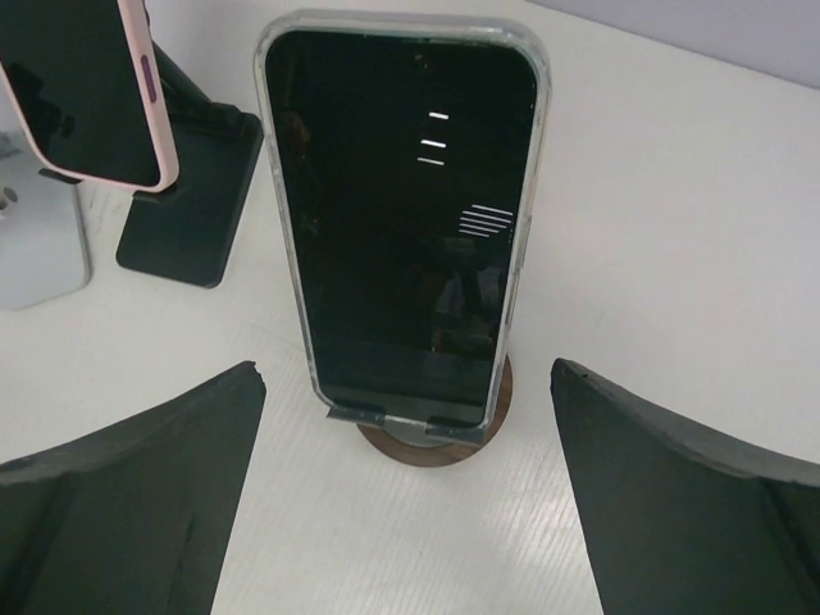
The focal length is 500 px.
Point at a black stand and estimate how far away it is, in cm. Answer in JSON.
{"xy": [181, 229], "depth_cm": 30.8}
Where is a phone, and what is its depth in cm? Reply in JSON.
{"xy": [402, 127], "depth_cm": 12.5}
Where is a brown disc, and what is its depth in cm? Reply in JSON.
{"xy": [449, 454], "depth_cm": 27.3}
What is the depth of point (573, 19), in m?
0.309
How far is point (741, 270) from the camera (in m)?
0.275
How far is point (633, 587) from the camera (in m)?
0.095
